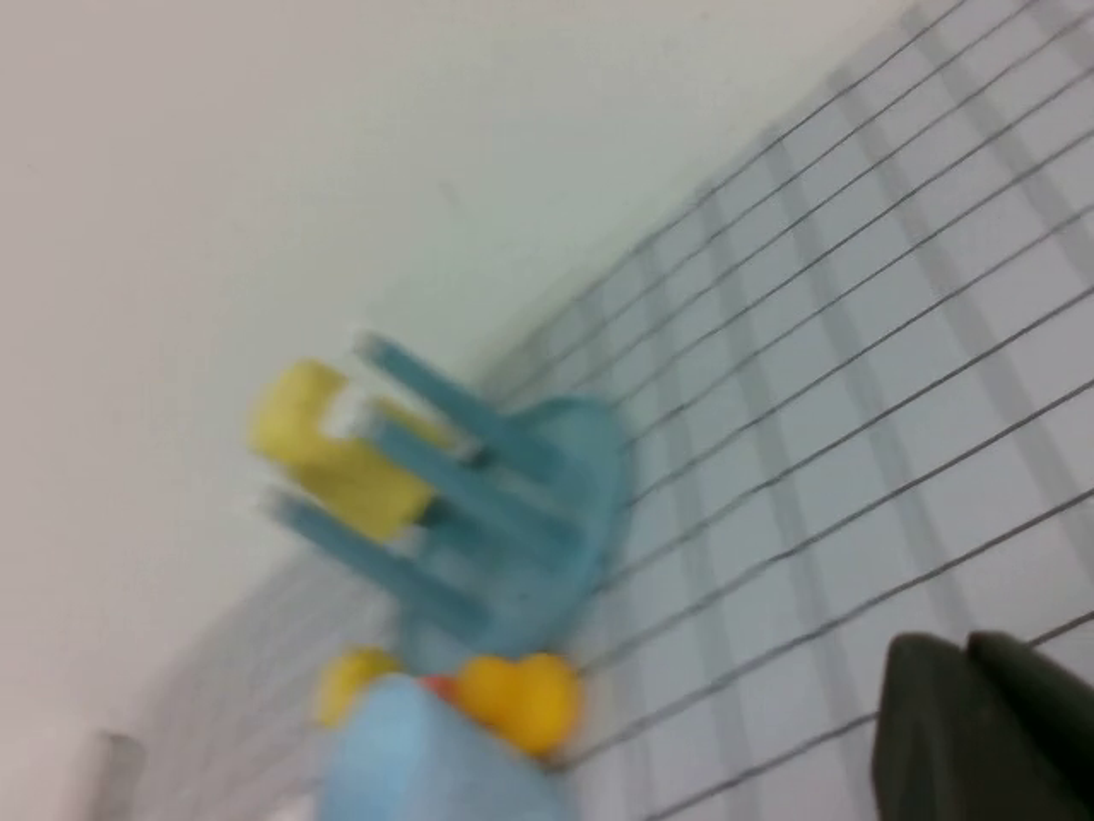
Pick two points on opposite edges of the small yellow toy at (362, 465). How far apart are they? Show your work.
Real span ≈ 9.0 cm
Edges: (269, 388), (419, 512)
Span in the image = sqrt((419 - 269)^2 + (512 - 388)^2) = 195 px
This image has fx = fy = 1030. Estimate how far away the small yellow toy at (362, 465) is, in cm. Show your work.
Distance from the camera = focal length * real span / span in the image = 1030 * 9.0 / 195 = 47.5 cm
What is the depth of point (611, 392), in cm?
52.1
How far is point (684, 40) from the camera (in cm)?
52.6
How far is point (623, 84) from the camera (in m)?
0.54
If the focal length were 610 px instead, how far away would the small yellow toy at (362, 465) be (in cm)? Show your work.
Distance from the camera = focal length * real span / span in the image = 610 * 9.0 / 195 = 28.2 cm
